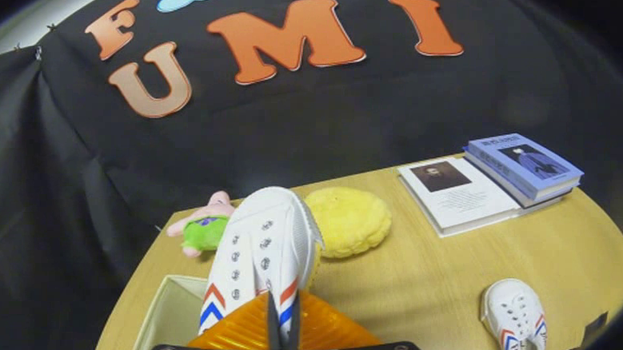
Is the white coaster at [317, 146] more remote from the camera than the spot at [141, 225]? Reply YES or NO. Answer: No white coaster in view, so I can't say.
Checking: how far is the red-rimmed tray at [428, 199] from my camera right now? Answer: The camera can't see the red-rimmed tray from here.
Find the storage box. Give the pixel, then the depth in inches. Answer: [166, 308], 6.9 inches
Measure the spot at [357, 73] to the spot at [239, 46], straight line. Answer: Somewhere around 11.2 inches.
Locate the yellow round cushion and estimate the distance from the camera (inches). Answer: [349, 220], 12.2 inches
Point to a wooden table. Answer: [446, 273]
